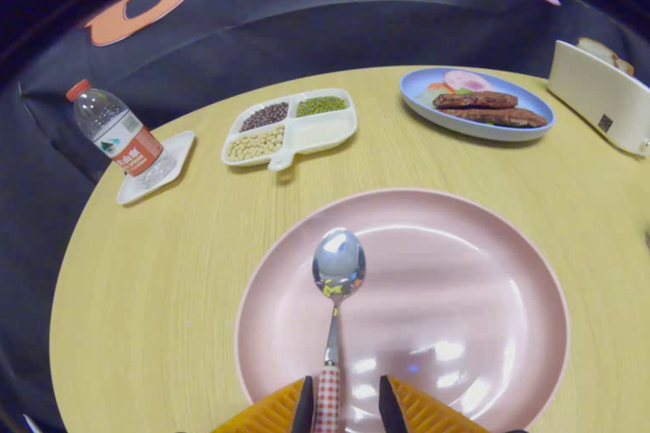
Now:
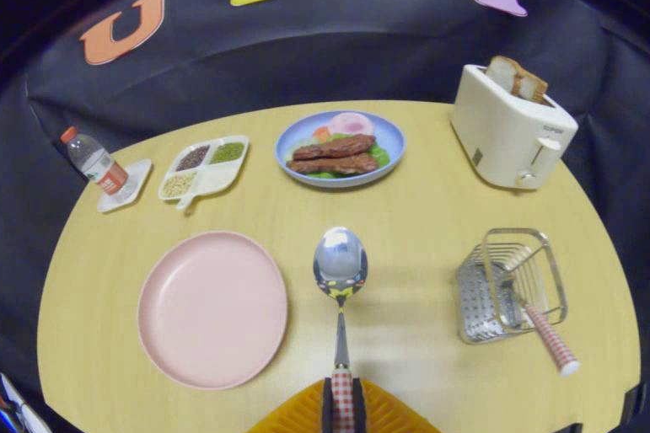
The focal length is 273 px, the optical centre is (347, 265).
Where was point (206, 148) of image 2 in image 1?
[283, 105]
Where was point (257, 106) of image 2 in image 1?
[318, 74]
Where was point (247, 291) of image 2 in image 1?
[469, 290]
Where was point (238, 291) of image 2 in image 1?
[451, 293]
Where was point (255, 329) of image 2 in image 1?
[503, 352]
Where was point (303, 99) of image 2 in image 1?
[374, 66]
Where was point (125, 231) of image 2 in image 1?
[165, 221]
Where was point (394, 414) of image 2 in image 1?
on the gripper
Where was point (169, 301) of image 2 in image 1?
[295, 330]
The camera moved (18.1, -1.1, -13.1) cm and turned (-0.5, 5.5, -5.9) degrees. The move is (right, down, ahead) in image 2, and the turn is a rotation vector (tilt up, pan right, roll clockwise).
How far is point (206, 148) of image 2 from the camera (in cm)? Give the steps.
Same point in image 1: (283, 105)
Lens distortion: too large to triangulate
Estimated depth ≈ 42.7 cm
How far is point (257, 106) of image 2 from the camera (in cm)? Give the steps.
Same point in image 1: (318, 74)
Lens distortion: too large to triangulate
Estimated depth ≈ 56.8 cm
